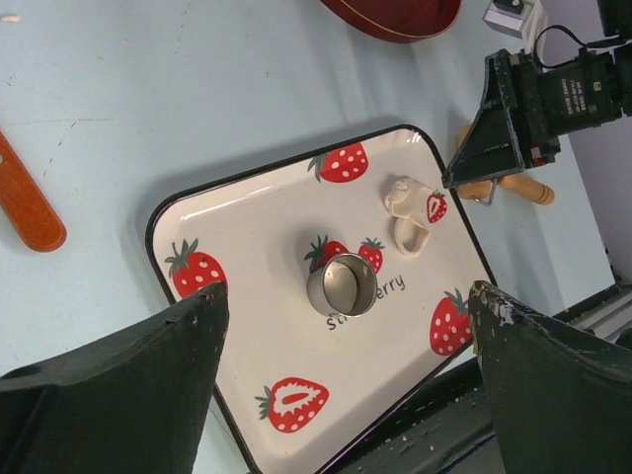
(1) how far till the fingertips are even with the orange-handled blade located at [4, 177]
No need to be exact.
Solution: 14cm.
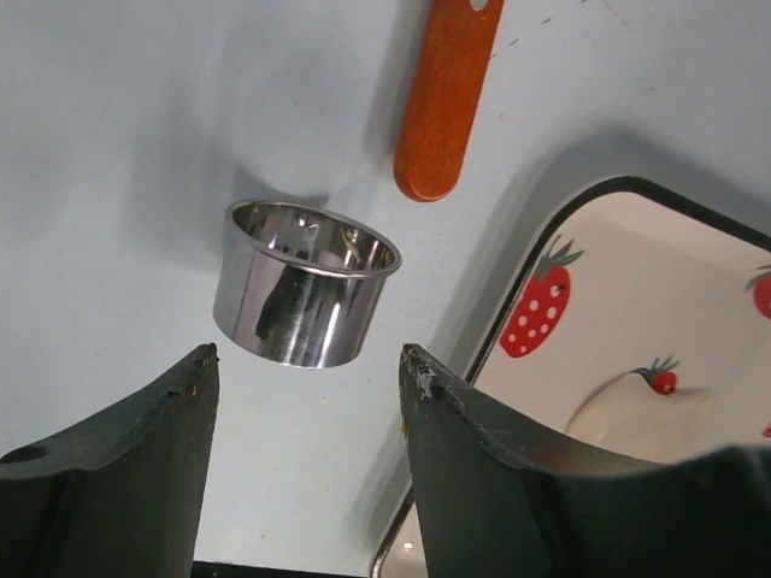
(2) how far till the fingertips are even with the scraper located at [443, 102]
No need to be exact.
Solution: 9cm.
